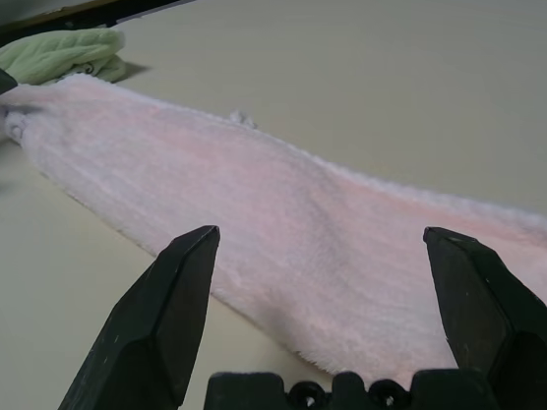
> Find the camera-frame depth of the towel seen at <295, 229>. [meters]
approximately 0.199 m
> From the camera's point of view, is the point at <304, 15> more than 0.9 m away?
no
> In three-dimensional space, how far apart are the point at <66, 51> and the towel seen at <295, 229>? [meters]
approximately 0.382 m
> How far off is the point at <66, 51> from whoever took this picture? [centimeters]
approximately 43.2 cm
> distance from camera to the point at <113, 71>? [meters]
approximately 0.469 m
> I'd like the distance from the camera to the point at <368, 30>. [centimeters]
approximately 49.2 cm
